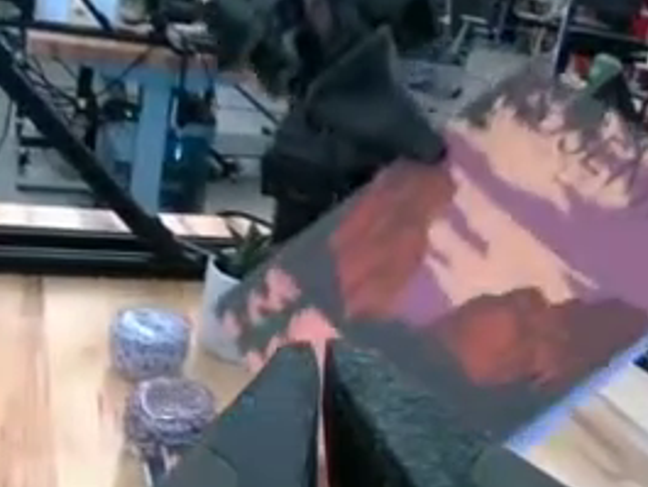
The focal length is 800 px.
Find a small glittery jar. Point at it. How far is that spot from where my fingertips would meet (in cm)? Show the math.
Where the fingertips would meet: pixel (329, 374), depth: about 10.9 cm
Small glittery jar: pixel (150, 334), depth: about 59.3 cm
Ahead = object depth - fingertip depth = 59.3 - 10.9 = 48.4 cm
Right of the fingertips: about -8.7 cm
Down from the fingertips: about 5.2 cm
Distance = sqrt(ahead^2 + right^2 + down^2) = sqrt(48.4^2 + (-8.7)^2 + 5.2^2) = 49.4 cm
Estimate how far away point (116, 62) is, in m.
2.190
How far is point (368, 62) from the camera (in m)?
0.431
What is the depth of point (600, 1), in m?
4.263
